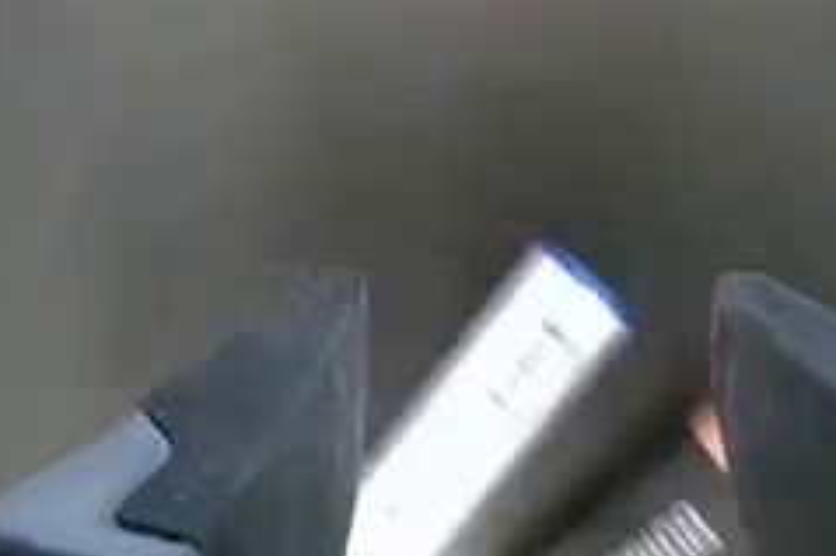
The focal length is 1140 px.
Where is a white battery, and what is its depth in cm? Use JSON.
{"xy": [543, 337], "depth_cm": 13.3}
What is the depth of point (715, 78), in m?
0.133
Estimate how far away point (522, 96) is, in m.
0.135
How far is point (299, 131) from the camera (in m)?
0.136
